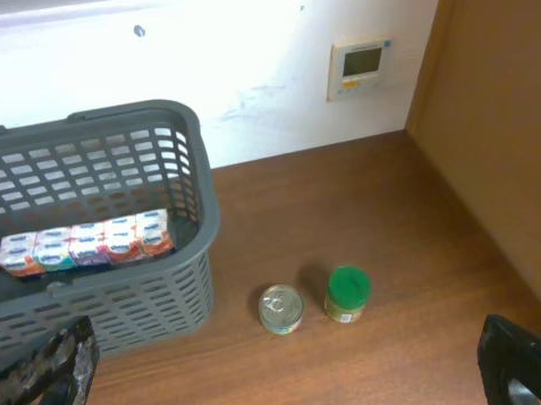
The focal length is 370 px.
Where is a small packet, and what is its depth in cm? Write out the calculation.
Position in the image: (87, 253)
Opposite edges: (69, 250), (104, 250)
Span in pixels = 104 - 69 = 35 px
Physical span ≈ 5.5 cm
Depth = focal length · physical span / span in pixels = 370 · 5.5 / 35 = 58.1 cm
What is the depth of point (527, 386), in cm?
6.8
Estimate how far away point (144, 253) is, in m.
0.631
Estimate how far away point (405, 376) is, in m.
0.569
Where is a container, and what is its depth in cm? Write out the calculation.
Position in the image: (351, 285)
Opposite edges: (342, 321), (354, 267)
Span in pixels = √((354 - 342)² + (321 - 267)²) = 55 px
Physical span ≈ 9.3 cm
Depth = focal length · physical span / span in pixels = 370 · 9.3 / 55 = 62.6 cm
